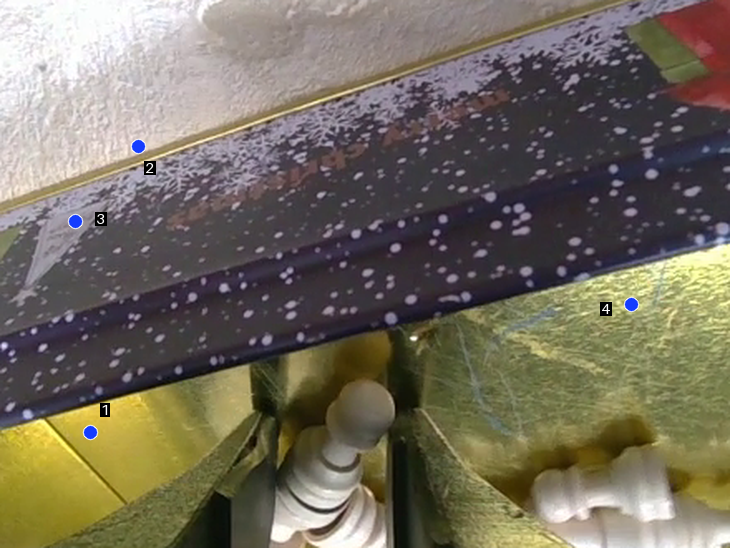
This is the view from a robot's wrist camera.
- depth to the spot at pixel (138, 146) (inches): 4.5
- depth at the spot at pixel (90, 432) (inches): 5.9
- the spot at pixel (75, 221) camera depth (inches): 4.2
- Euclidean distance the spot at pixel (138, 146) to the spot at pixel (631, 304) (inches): 3.6
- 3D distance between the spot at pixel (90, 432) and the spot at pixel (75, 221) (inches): 2.5
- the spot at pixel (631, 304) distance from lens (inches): 5.1
